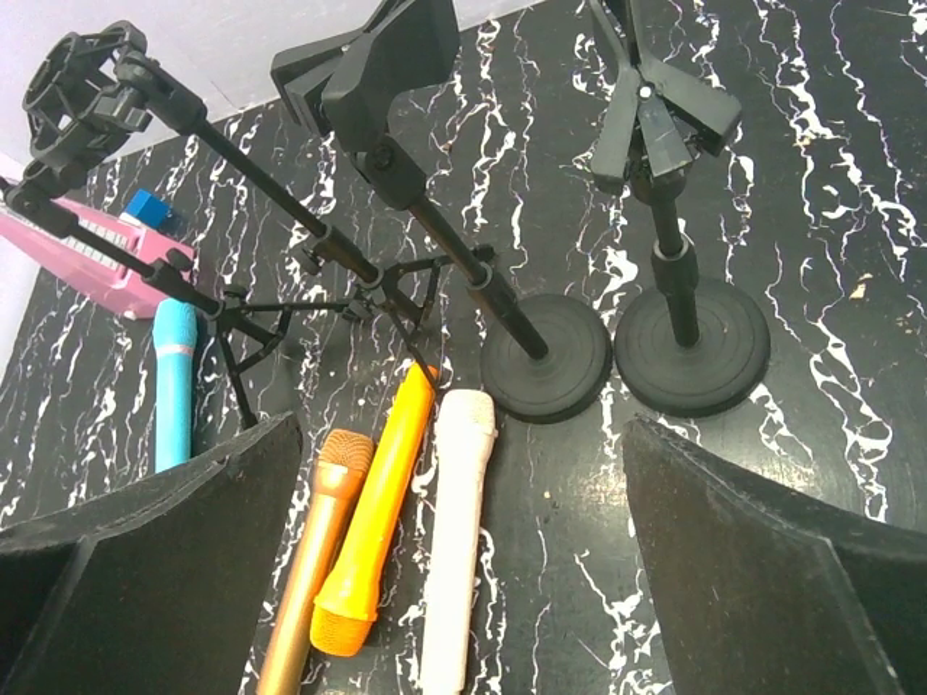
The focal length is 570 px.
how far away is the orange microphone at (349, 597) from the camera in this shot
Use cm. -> Depth: 42.0 cm.
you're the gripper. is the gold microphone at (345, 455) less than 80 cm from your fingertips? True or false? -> true
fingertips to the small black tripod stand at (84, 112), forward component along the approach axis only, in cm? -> About 20.5 cm, forward only.
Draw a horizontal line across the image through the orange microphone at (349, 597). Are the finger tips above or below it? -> The finger tips appear above the orange microphone at (349, 597) in the image.
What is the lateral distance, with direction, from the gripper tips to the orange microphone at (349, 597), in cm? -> About 8.4 cm to the left.
